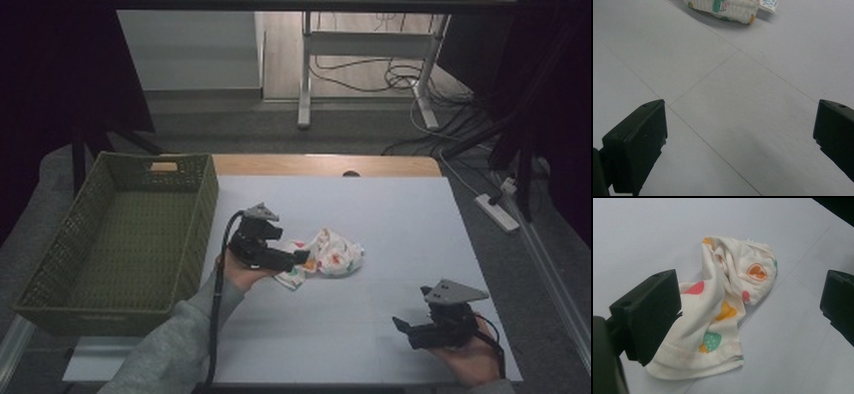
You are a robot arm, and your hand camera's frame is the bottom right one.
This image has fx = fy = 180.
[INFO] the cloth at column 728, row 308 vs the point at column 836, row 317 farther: cloth at column 728, row 308
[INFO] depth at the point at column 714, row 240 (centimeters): 20.9
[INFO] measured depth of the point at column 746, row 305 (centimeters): 22.6
